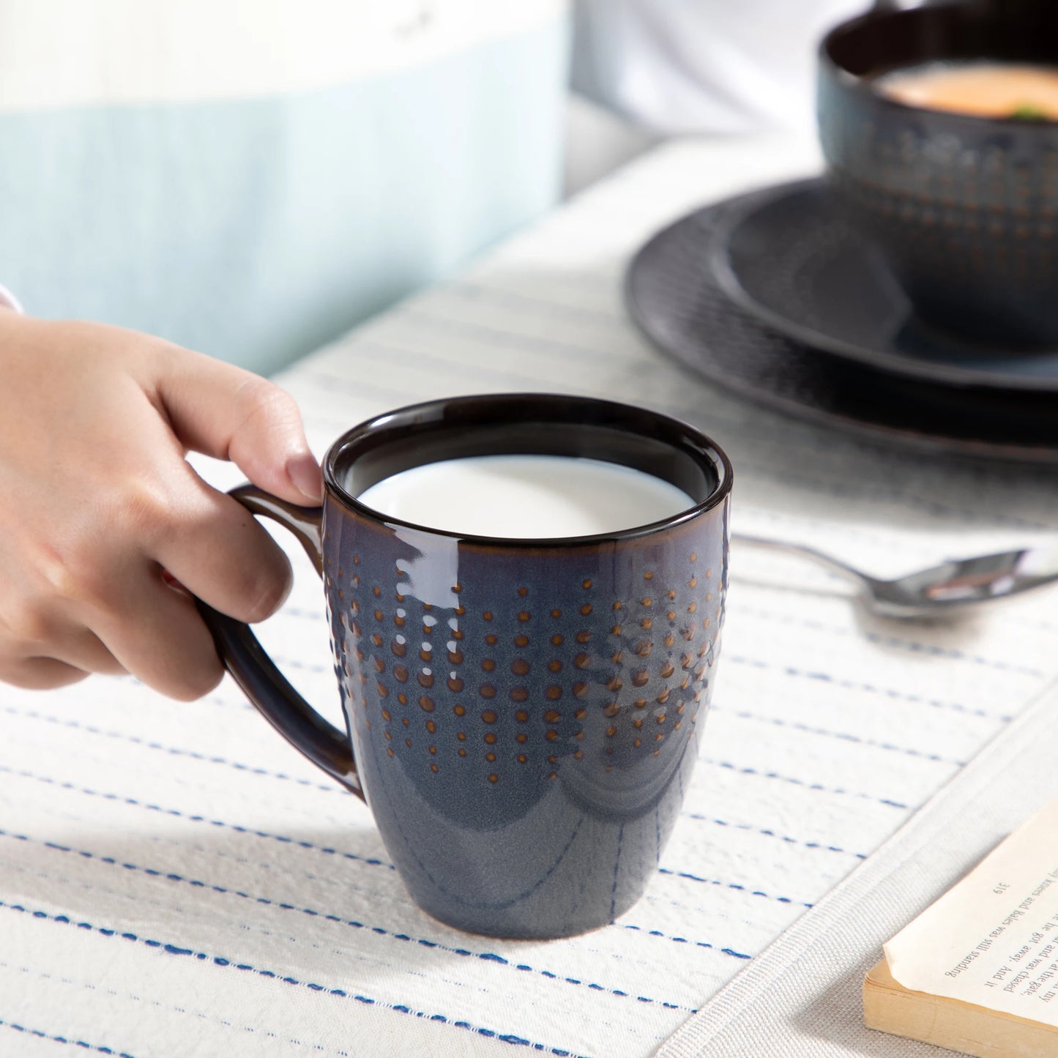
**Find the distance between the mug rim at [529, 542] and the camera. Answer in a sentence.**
The depth of the mug rim at [529, 542] is 420 millimetres.

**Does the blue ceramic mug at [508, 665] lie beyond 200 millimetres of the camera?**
Yep

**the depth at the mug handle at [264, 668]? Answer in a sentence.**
From the lens, the mug handle at [264, 668] is about 484 millimetres away.

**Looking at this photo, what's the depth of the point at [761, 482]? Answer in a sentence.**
The point at [761, 482] sits 696 millimetres from the camera.

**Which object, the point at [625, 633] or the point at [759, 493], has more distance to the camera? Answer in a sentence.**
Of the point at [625, 633] and the point at [759, 493], the one sitting further away is the point at [759, 493].

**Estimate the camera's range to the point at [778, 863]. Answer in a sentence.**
The z-distance from the camera to the point at [778, 863] is 502 millimetres.

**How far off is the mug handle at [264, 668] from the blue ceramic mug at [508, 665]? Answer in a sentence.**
The straight-line distance between the blue ceramic mug at [508, 665] and the mug handle at [264, 668] is 78 millimetres.

